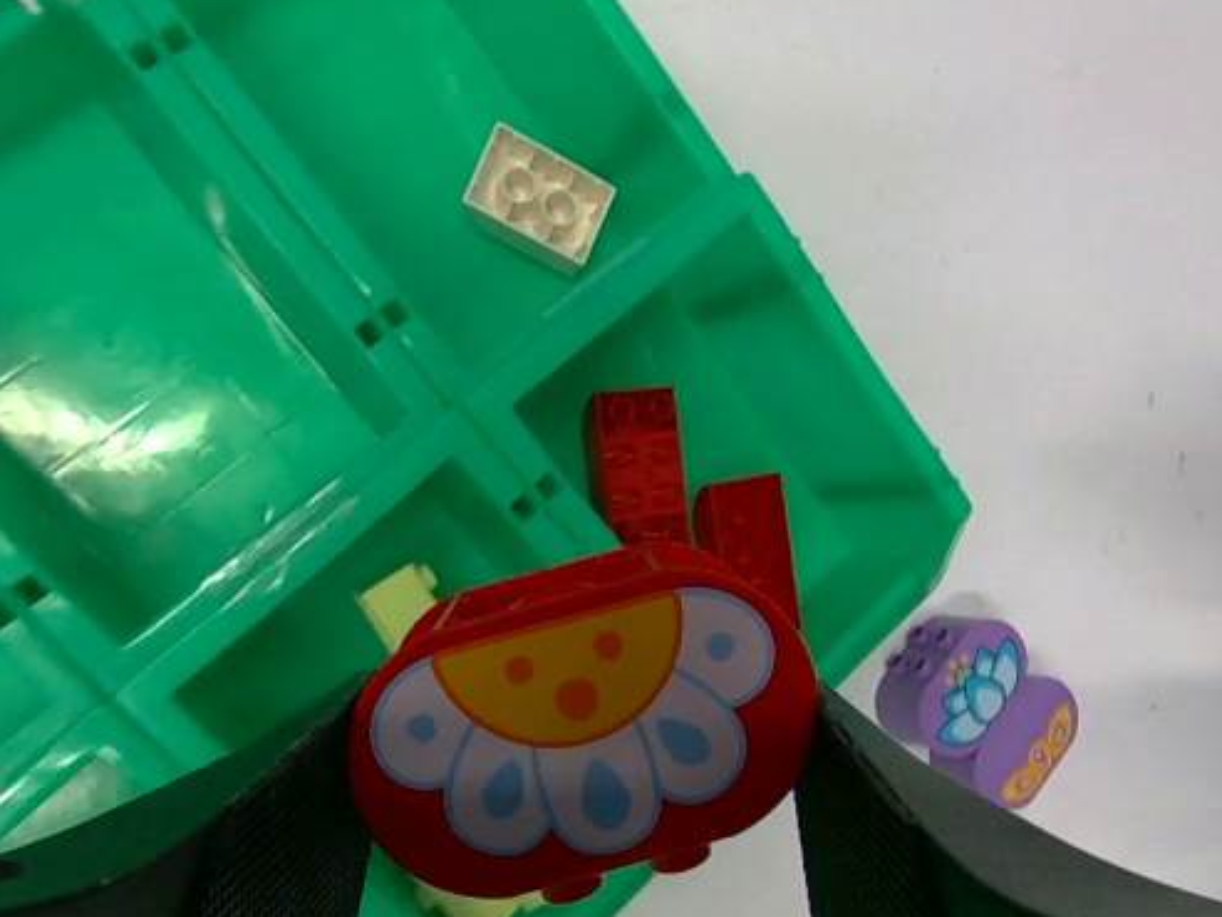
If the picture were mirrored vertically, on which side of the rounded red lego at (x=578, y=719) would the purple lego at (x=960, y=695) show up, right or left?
right

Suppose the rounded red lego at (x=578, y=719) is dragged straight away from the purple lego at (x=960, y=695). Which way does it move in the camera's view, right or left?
left

